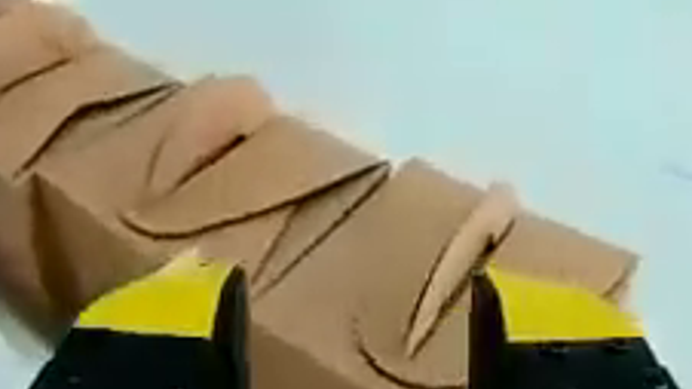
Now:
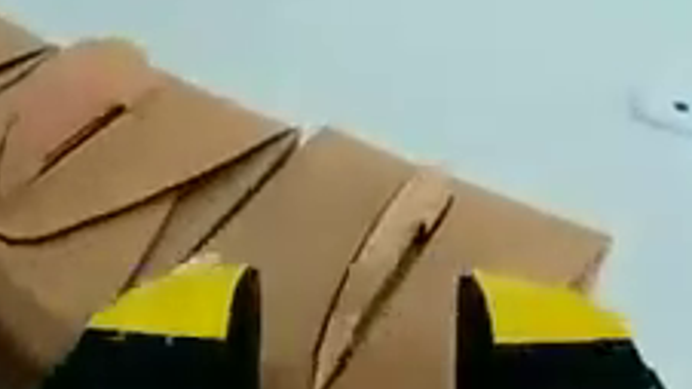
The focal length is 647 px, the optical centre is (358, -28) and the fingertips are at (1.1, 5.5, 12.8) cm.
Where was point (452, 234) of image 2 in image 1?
[510, 247]
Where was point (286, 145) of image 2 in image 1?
[380, 173]
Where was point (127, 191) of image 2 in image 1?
[249, 202]
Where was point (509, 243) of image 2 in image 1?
[552, 257]
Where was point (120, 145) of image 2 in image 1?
[244, 165]
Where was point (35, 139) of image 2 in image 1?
[177, 156]
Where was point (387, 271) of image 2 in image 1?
[462, 272]
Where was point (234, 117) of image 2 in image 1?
[336, 148]
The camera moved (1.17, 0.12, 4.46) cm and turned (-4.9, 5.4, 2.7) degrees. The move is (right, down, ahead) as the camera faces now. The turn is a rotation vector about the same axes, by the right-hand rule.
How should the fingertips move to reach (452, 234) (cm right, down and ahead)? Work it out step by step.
Match in image 1: (510, 247)
Lens distortion: too large to triangulate
Depth by eye ≈ 15.9 cm
Right of the camera ≈ 2.5 cm
Down from the camera ≈ 6.9 cm
Offset = (right, down, depth) − fingertips = (2.5, 6.9, 15.9) − (1.1, 5.5, 12.8) = (1.4, 1.4, 3.1) cm
Between the fingers? no
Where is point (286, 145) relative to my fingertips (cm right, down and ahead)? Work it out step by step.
Match in image 1: (380, 173)
Lens distortion: too large to triangulate
Depth by eye ≈ 19.2 cm
Right of the camera ≈ -2.2 cm
Down from the camera ≈ 5.3 cm
Offset = (right, down, depth) − fingertips = (-2.2, 5.3, 19.2) − (1.1, 5.5, 12.8) = (-3.3, -0.2, 6.4) cm
Between the fingers? no
